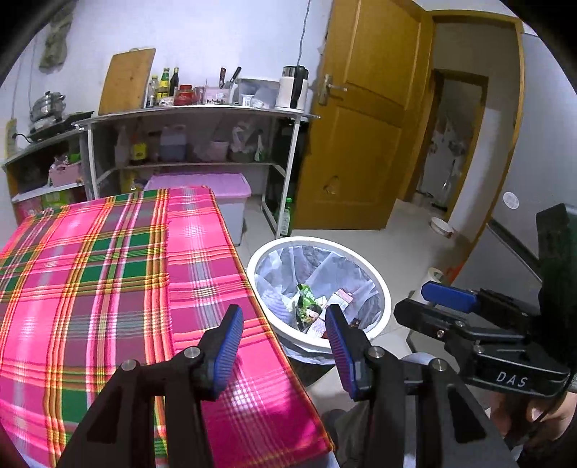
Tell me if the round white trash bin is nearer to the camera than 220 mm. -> no
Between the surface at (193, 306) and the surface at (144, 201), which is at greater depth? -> The surface at (144, 201) is more distant.
